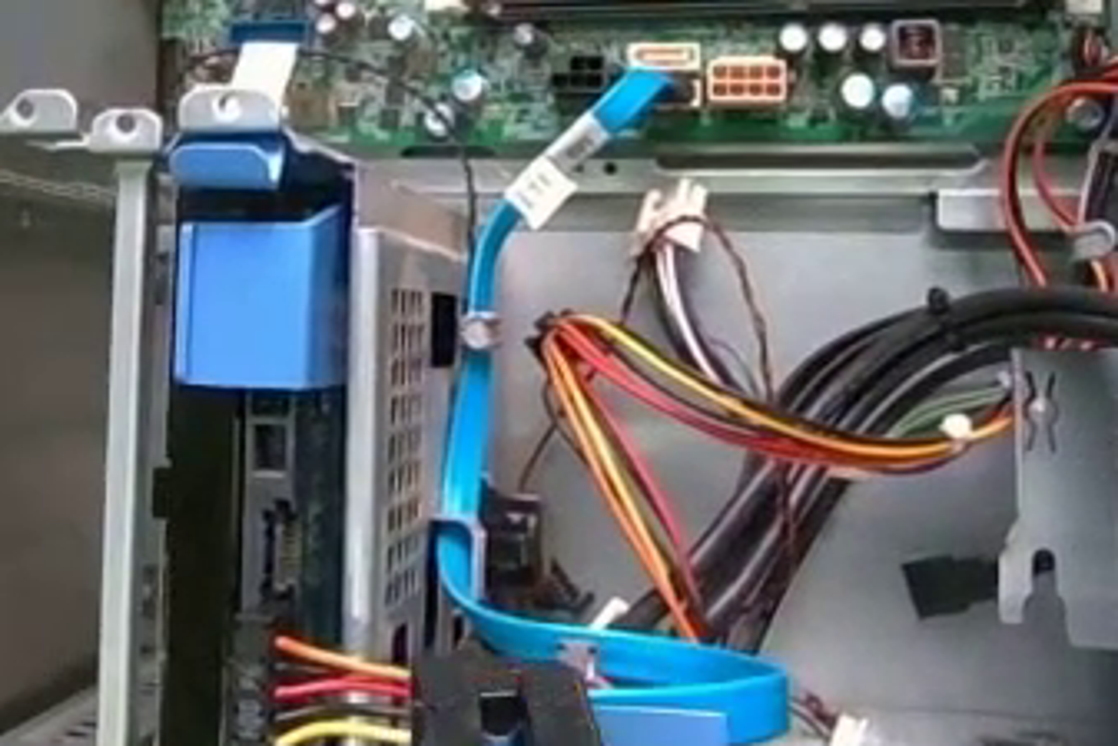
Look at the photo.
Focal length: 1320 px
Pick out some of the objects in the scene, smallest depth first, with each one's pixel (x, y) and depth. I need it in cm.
silver metal bracket: [253, 97]; 21.0 cm
silver metal bracket: [967, 203]; 32.4 cm

